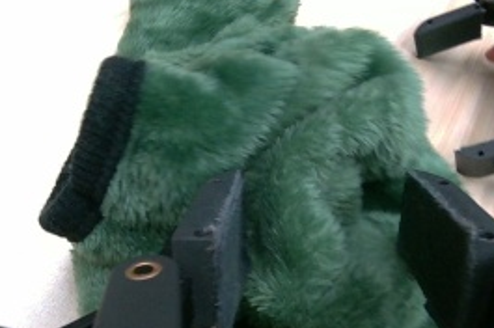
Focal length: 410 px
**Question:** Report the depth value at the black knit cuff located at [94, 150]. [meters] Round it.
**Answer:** Around 0.09 meters.

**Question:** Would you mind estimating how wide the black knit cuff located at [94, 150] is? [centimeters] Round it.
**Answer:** Around 1 centimeter.

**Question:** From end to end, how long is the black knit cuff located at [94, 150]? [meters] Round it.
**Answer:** Around 0.05 meters.

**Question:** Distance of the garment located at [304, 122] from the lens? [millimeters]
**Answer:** Around 107 millimeters.

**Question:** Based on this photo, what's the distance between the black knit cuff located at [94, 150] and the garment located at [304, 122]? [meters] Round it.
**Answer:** Around 0.05 meters.

